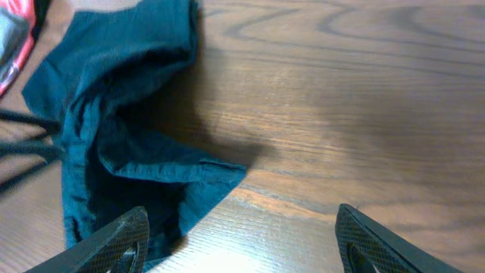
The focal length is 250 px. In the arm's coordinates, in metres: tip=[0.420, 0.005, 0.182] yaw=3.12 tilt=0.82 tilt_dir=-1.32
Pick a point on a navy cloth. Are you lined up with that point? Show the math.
Navy cloth: pixel (96, 89)
Going straight down, the gripper lands at: (289, 226)
Offset right in the picture ≈ -0.179 m
Offset up in the picture ≈ 0.131 m
Picture right, in the arm's axes = (cos(yaw), sin(yaw)) = (cos(3.12), sin(3.12)) = (-1.000, 0.022)
Picture up, in the arm's axes = (-sin(yaw), cos(yaw)) = (-0.022, -1.000)
Move = offset right × picture right + offset up × picture up = -0.179 × (-1.000, 0.022) + 0.131 × (-0.022, -1.000) = (0.176, -0.135) m
Goal = tip + move = (0.420, 0.005) + (0.176, -0.135) = (0.596, -0.130) m
Distance to move = √(0.176² + (-0.135)²) = 0.222 m
Lined up (within 0.02 m)? 0.222 ≥ 0.02, so no
